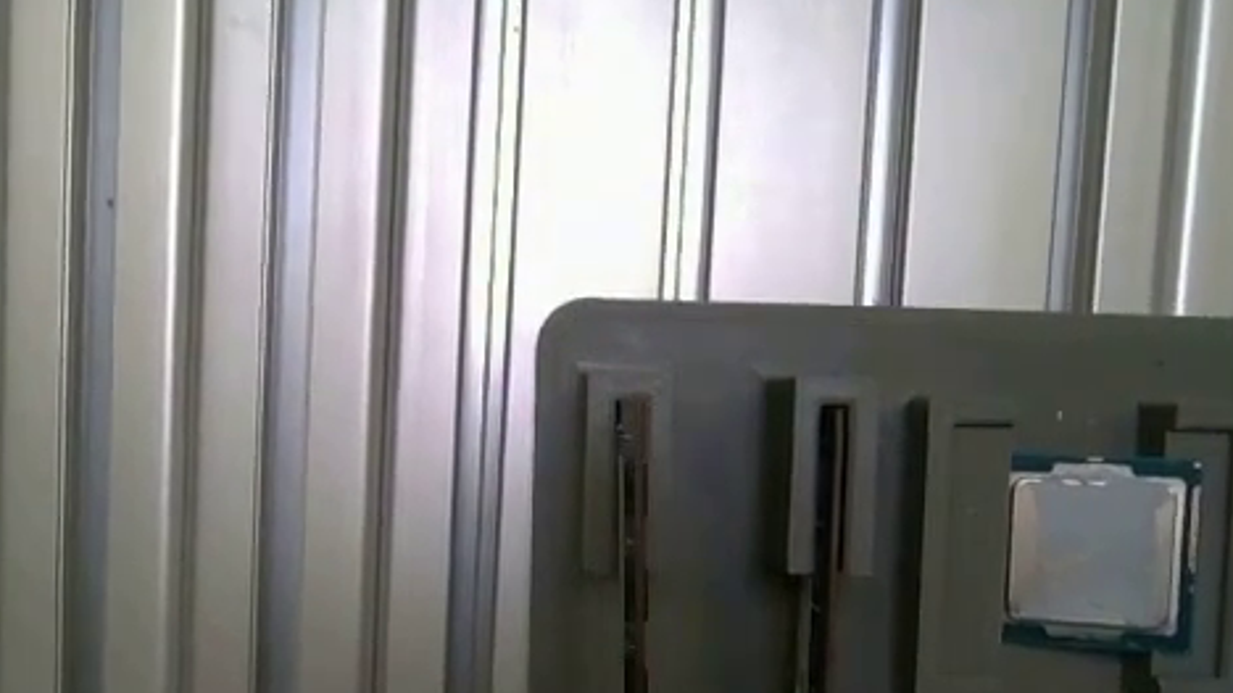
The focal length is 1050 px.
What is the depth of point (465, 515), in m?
0.21
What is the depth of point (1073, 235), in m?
0.21
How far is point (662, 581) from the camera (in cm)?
20.0
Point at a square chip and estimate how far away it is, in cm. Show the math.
Pixel: (1102, 528)
Opposite edges: (1097, 649), (1106, 459)
Span in the image = sqrt((1106 - 1097)^2 + (649 - 459)^2) = 190 px
True span ≈ 3.6 cm
Depth = focal length * true span / span in the image = 1050 * 3.6 / 190 = 19.9 cm
